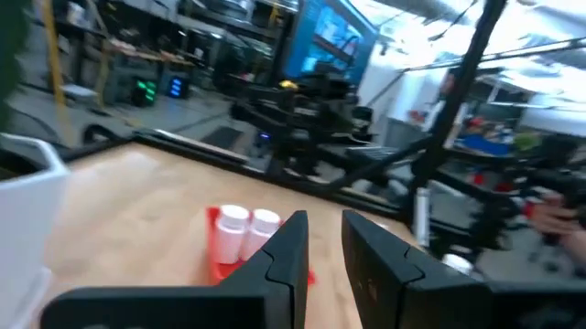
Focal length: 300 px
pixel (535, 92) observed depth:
12.2 ft
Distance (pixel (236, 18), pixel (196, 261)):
14.6 ft
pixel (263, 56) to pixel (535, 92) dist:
11.8 ft
